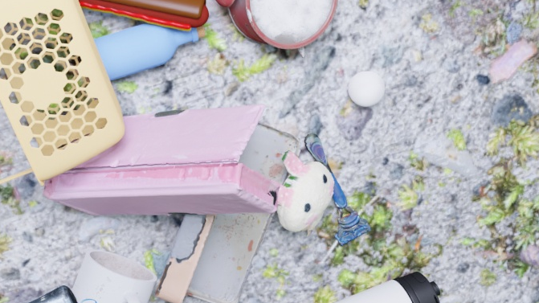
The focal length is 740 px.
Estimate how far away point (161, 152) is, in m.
0.694
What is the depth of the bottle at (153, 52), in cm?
79.2
